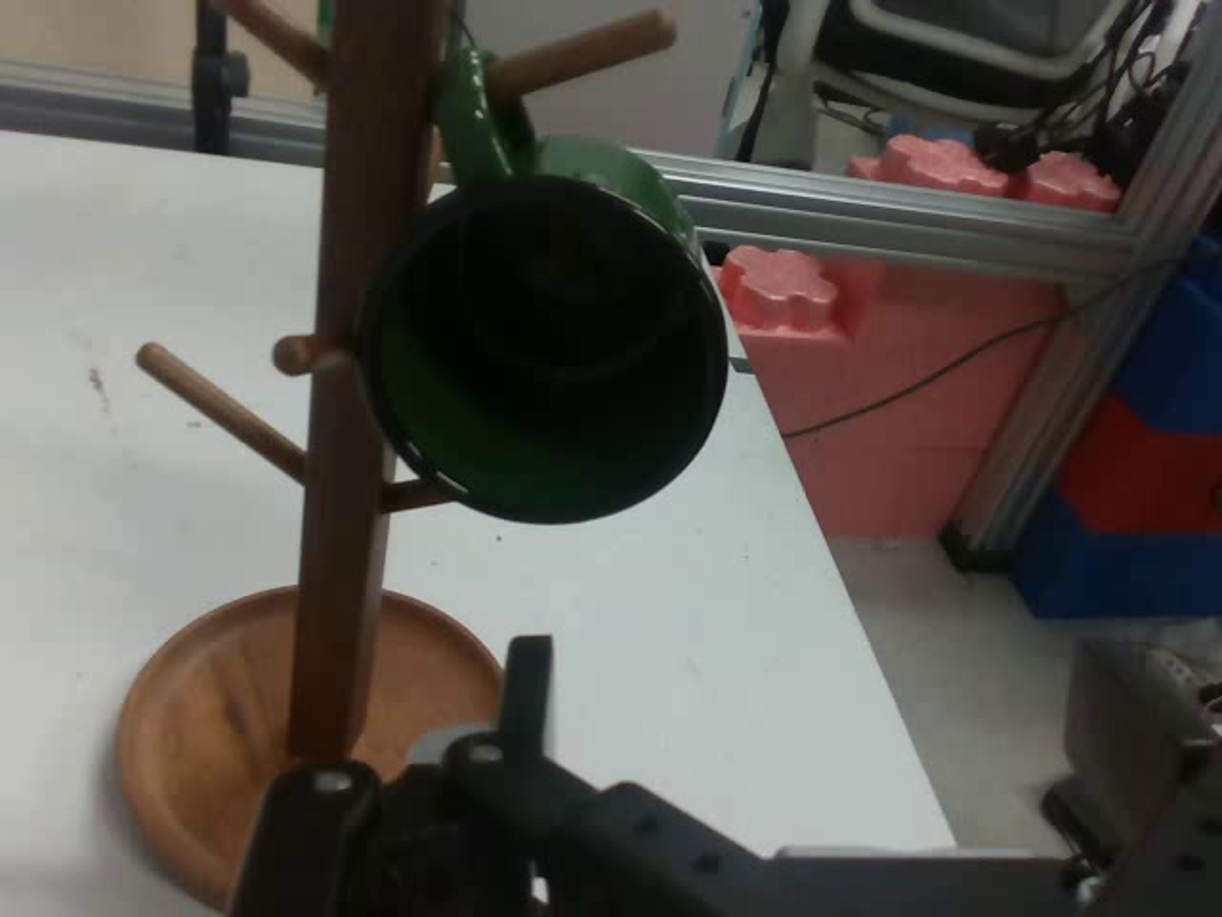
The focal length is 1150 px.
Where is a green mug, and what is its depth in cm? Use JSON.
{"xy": [541, 342], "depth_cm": 36.3}
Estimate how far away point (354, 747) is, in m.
0.427
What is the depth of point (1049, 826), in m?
1.213
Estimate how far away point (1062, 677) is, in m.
1.393
